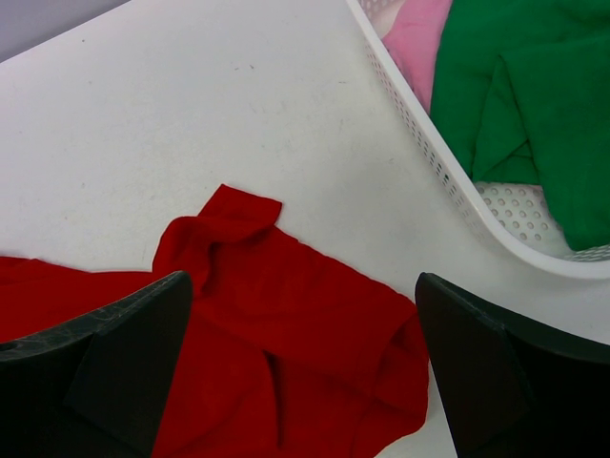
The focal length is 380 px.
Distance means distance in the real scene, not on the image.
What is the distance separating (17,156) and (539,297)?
1.830ft

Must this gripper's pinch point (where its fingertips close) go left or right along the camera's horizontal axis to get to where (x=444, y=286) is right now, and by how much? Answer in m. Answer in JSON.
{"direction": "right", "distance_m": 0.048}

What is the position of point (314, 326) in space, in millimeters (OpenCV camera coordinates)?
(9, 82, 309)

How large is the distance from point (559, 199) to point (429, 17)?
8.31 inches

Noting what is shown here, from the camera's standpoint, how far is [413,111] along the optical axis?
0.286 meters

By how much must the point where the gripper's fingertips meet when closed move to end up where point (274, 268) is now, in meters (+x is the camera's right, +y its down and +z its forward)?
(-0.023, 0.018, 0.189)

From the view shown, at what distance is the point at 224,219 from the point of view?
1.120 feet

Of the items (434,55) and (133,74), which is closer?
(434,55)

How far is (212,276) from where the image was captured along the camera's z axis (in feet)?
1.105

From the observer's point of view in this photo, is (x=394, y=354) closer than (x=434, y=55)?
Yes

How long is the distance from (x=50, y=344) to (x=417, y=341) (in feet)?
0.918

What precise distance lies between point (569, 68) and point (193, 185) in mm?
344

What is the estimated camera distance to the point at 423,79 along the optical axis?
13.65 inches

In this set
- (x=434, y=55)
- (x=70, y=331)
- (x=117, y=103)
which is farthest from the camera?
(x=117, y=103)

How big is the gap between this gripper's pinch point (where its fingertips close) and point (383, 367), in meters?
0.180

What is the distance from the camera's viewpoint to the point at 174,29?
0.441m

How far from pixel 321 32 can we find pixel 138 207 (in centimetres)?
27.3

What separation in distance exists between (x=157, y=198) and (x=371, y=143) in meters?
0.225

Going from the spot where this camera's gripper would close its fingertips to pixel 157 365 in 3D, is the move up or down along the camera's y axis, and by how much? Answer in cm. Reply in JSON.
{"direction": "down", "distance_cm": 2.4}

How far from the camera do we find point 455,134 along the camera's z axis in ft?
1.069

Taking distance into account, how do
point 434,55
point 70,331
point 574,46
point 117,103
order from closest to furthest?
point 70,331
point 574,46
point 434,55
point 117,103

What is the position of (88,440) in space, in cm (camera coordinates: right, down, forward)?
(-4.7, 4.6, 8.1)

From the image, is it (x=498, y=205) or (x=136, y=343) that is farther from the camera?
(x=498, y=205)

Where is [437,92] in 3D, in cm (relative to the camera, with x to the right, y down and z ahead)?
(12.0, -12.2, 33.5)

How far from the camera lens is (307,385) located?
0.309 m

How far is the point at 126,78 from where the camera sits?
432mm

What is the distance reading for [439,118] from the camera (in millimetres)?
331
